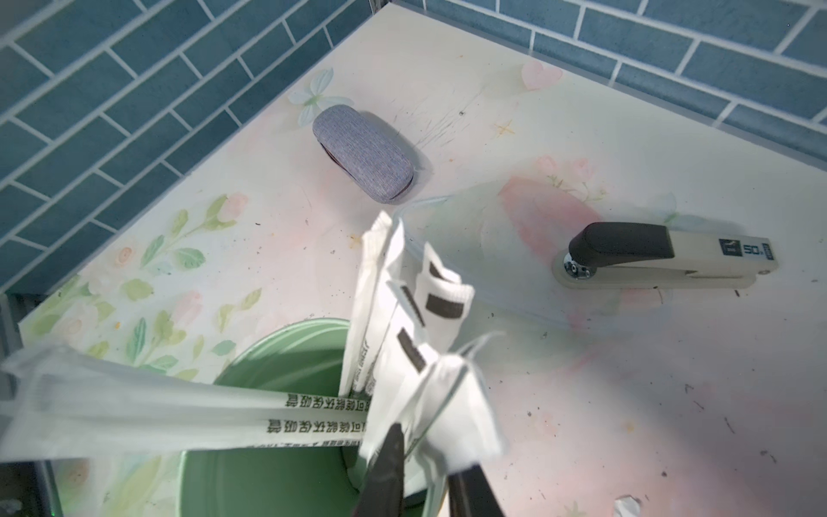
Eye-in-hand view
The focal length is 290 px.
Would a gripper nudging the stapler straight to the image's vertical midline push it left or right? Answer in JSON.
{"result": "left"}
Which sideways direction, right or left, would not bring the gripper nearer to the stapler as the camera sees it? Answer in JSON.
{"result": "left"}
